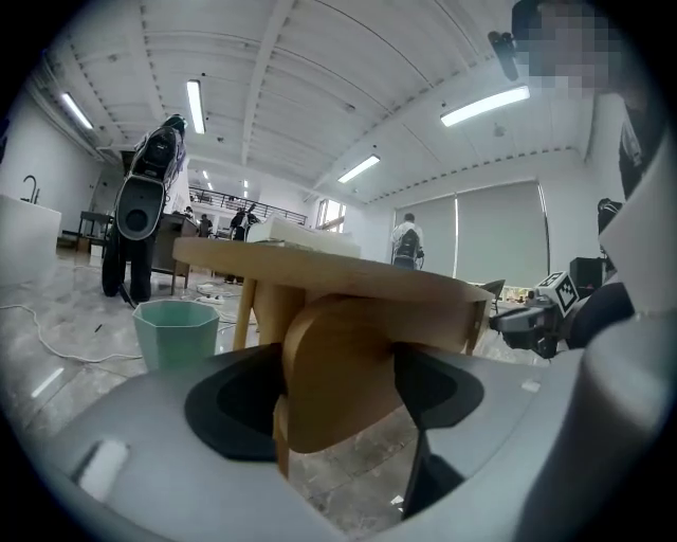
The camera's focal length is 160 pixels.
does the spot at (406,182) sit further than 8 m away from the lens
No.
What's the spatial distance between the spot at (406,182) and the spot at (479,246)? Measure in metres. Just the number.
2.25
I want to know how far the spot at (215,305) is from the camera. Measure in metres. Just the number.
1.21
am i right that the spot at (479,246) is further from camera than the spot at (230,319)
Yes.
What's the range from the camera to the spot at (474,175)? Measure in metres. Just the number.
2.40
Calculate the distance from the spot at (394,156) to the spot at (230,319). Measure in metres. Just the number.
3.67
